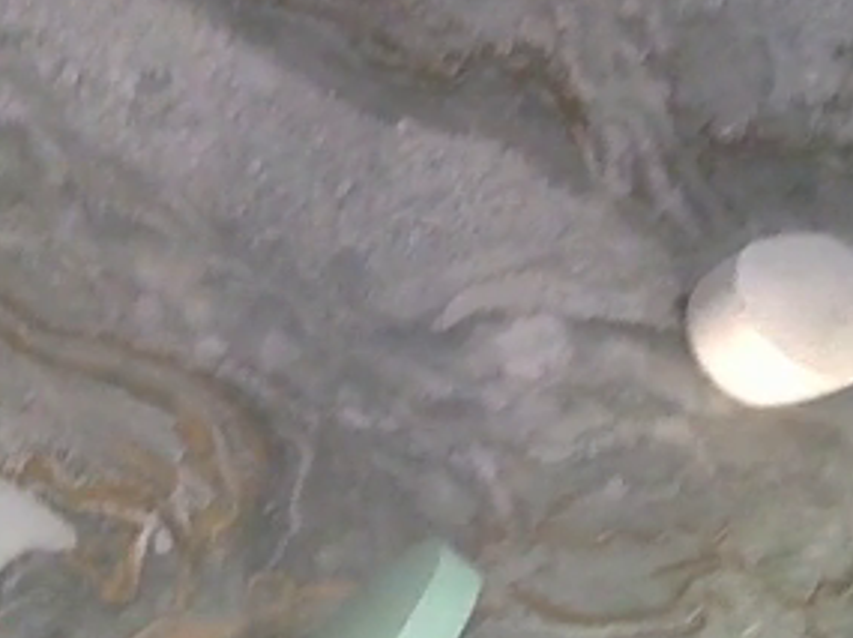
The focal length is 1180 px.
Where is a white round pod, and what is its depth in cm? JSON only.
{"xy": [794, 321], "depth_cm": 29.2}
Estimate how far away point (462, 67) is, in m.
0.321
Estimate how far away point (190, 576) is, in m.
0.215
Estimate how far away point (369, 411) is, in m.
0.251
